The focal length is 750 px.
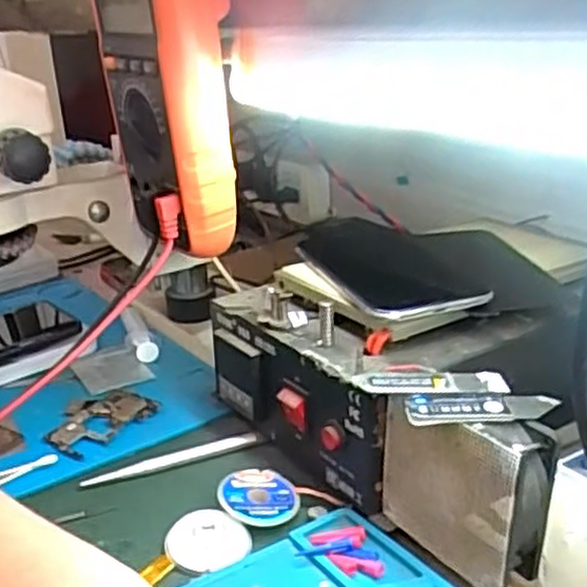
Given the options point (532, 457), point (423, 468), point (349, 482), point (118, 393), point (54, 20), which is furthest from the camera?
point (54, 20)

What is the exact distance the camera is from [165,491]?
18.06 inches

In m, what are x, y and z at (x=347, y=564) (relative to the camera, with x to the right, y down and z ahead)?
(0.027, 0.135, 0.369)

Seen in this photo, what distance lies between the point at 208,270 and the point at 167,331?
0.209ft

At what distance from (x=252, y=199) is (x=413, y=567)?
22.93 inches

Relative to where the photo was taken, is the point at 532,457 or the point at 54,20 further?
the point at 54,20

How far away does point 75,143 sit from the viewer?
123.3 cm

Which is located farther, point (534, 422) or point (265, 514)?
point (265, 514)

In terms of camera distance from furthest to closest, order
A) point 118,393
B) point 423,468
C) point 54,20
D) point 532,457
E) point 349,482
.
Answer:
point 54,20, point 118,393, point 349,482, point 423,468, point 532,457

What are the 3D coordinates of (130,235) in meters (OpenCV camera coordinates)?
(-0.122, -0.043, 0.554)

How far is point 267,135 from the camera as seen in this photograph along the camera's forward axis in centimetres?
89.5

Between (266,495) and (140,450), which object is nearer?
(266,495)

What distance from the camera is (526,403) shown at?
348 mm

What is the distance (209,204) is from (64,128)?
2.888ft

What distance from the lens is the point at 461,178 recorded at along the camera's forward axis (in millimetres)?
738

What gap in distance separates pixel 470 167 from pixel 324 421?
1.285ft

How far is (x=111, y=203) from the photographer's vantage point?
54.3cm

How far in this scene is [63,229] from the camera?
0.897m

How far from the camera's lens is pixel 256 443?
0.480 meters

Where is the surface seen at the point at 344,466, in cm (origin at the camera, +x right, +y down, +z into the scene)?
(2.7, 9.4, 40.3)

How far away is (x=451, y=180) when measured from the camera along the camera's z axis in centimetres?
74.6

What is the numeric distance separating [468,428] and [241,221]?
60.1cm

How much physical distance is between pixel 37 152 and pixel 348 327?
220mm
